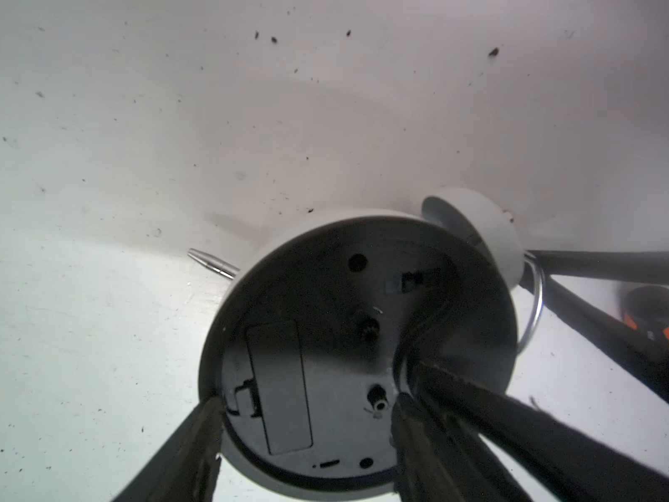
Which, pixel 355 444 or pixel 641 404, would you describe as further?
pixel 641 404

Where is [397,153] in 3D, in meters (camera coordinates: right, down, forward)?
(0.028, -0.043, 0.134)

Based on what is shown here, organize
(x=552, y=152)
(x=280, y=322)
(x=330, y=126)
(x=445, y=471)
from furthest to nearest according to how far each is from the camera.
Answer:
(x=552, y=152) > (x=330, y=126) > (x=280, y=322) > (x=445, y=471)

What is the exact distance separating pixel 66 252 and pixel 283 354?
11.0cm

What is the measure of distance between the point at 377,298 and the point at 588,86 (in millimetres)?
145

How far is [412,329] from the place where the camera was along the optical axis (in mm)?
100

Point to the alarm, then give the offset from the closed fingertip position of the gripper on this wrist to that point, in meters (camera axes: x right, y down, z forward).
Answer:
(345, 270), offset (0.012, -0.044, -0.006)

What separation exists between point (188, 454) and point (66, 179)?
0.374 ft

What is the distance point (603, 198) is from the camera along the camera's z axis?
0.167m

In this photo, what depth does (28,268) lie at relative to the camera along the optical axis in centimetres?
11.3

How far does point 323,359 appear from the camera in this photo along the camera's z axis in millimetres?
97

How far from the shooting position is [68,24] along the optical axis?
92 mm

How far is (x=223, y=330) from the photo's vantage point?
8.8 centimetres

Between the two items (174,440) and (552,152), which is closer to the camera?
(174,440)

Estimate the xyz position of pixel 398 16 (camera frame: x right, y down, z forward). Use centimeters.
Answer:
(2.6, -8.9, 11.6)

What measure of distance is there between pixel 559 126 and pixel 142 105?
0.624ft

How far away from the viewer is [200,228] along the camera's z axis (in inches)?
4.91

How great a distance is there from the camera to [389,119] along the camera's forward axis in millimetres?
128
